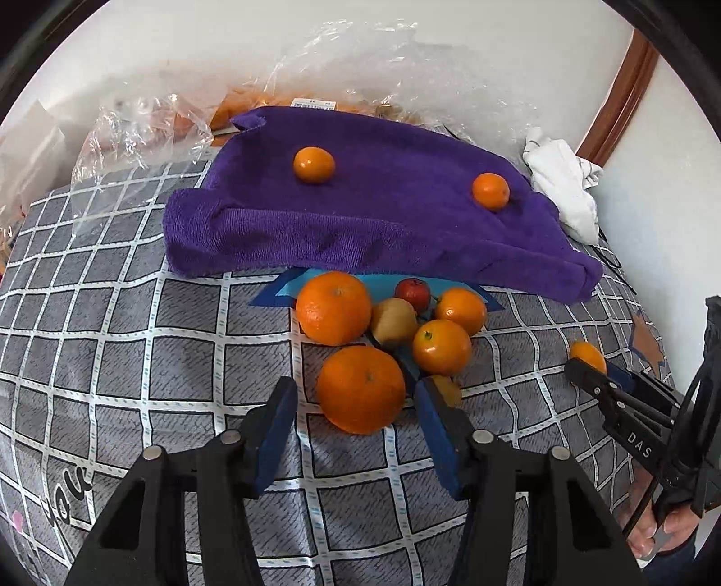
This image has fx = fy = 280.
How far back from the lens is the small red fruit seen at (412, 293)?
Answer: 6.2 inches.
Depth reading at the yellowish pear-like fruit seen at (393, 321)?
Answer: 5.6 inches.
How far away from the viewer does the large round orange seen at (361, 389) sit?
Answer: 4.4 inches.
Relative to the camera, is the point at (320, 415) nearer than the blue paper sheet seen at (280, 291)?
Answer: Yes.
Report the depth value at the point at (419, 173).
Answer: 10.5 inches.
What is the direct line distance between the large round orange seen at (361, 389) and the blue paper sheet seen at (280, 291)?
Answer: 3.1 inches.
Does the camera see the point at (553, 290) from a shorter distance than the point at (365, 159)?
Answer: Yes.
Guess how far the point at (152, 346) is from the lens.
Answer: 4.6 inches.
